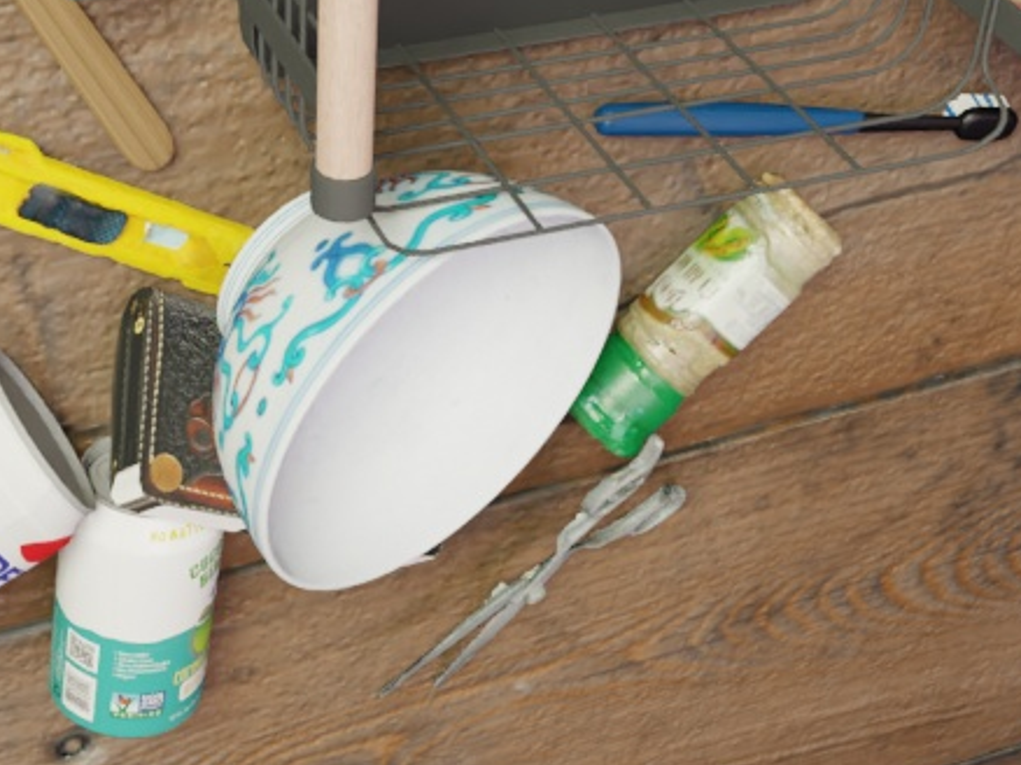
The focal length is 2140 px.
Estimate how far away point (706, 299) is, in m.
0.740
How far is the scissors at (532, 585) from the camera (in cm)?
79.8
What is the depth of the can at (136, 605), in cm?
73.1
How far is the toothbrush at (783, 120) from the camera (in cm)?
74.3
